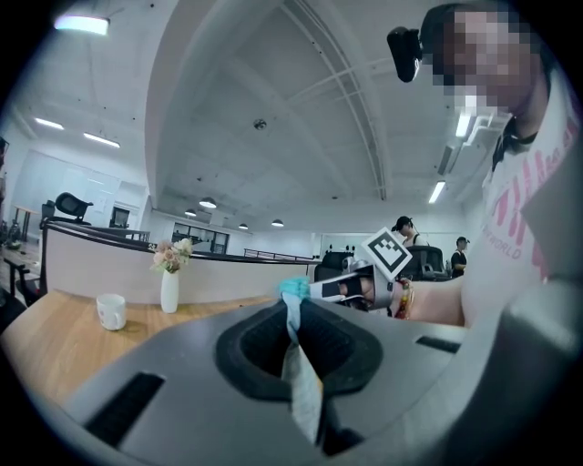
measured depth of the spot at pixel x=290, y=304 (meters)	0.098
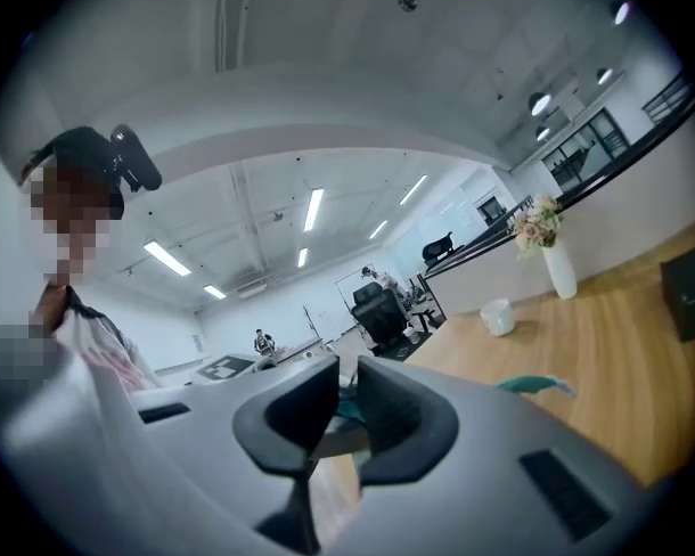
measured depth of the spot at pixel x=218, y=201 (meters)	2.244
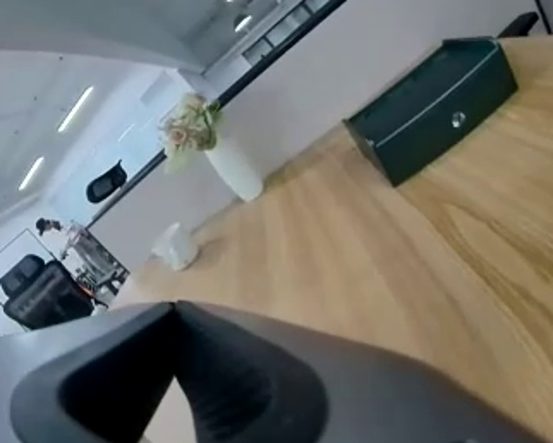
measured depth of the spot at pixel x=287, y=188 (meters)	0.610
